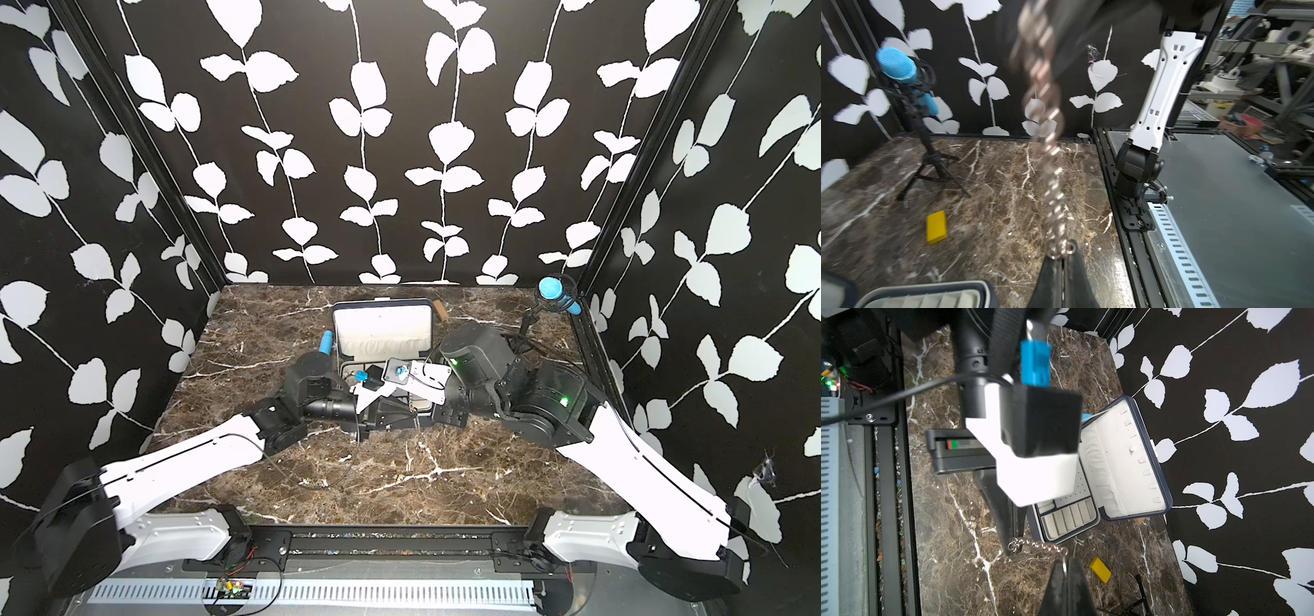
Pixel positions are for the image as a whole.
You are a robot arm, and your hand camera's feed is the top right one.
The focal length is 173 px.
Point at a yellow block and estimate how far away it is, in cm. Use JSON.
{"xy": [936, 226], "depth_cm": 35.4}
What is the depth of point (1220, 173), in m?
0.529
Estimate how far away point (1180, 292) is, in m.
0.296
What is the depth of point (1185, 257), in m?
0.339
